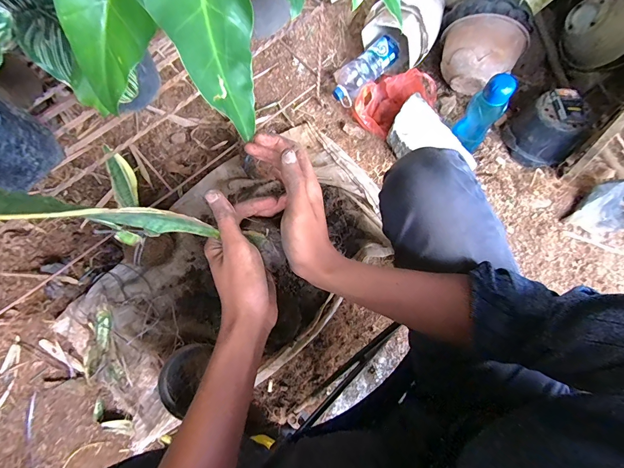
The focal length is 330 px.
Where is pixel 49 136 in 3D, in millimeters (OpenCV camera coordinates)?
(-480, -179, 601)

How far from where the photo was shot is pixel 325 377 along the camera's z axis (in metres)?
0.747

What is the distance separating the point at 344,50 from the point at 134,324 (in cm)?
98.2

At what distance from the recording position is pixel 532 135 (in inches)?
31.42

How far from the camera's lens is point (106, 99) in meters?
0.426

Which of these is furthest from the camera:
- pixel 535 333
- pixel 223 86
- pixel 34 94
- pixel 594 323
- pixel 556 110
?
pixel 34 94

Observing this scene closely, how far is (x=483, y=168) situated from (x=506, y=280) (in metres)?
0.628

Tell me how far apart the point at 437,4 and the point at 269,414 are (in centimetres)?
114.1

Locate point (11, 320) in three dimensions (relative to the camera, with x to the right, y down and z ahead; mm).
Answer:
(-727, 210, 797)

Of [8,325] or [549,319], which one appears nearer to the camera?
[549,319]

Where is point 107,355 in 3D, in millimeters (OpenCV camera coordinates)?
(-474, 282, 763)

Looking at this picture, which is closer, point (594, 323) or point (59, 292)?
point (594, 323)

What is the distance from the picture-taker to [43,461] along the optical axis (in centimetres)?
71.9

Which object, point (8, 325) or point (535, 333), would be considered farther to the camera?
point (8, 325)

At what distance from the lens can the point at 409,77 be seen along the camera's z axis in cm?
94.6

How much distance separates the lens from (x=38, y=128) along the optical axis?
1.918 feet

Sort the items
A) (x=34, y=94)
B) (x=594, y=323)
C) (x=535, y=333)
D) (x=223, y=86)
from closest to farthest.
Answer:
(x=594, y=323) < (x=535, y=333) < (x=223, y=86) < (x=34, y=94)

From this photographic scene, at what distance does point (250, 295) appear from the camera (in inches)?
11.37

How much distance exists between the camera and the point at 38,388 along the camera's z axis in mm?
762

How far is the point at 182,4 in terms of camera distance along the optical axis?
0.326 meters

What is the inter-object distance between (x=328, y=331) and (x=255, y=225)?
0.537m

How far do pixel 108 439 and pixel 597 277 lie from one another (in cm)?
117.9

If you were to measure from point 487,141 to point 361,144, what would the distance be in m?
0.343
